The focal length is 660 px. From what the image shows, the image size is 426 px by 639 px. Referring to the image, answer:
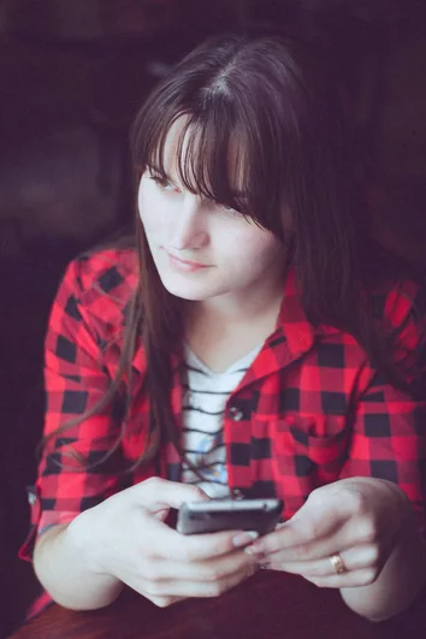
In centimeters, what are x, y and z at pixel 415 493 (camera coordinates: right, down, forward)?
(24, 21, 78)

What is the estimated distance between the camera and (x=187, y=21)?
28.2 inches

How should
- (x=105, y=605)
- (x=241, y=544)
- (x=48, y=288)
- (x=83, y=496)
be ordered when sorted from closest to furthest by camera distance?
(x=241, y=544) < (x=105, y=605) < (x=83, y=496) < (x=48, y=288)

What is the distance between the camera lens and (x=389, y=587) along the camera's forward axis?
68 cm

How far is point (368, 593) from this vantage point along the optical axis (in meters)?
0.66

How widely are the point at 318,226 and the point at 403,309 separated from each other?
183 millimetres

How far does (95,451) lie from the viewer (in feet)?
2.71

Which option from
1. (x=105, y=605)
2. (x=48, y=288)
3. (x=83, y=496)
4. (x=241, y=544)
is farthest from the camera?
(x=48, y=288)

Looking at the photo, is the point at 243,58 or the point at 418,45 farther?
the point at 418,45

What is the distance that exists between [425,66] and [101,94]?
398 mm

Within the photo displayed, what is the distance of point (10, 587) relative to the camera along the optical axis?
1.00 meters

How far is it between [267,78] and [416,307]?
360 mm

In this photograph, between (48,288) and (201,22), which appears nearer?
(201,22)

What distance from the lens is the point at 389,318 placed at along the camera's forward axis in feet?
2.68

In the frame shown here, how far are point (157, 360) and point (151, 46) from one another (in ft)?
1.20

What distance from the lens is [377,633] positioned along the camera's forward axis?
66 cm

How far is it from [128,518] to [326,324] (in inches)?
13.6

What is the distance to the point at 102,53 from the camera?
778mm

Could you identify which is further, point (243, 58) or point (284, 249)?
point (284, 249)

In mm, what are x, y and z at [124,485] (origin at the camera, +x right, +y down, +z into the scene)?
(-118, 222, 872)

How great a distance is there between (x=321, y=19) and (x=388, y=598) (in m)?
0.62

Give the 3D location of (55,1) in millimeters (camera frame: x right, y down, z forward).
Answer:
(-175, -354, 741)

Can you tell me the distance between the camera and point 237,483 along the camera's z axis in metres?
0.85
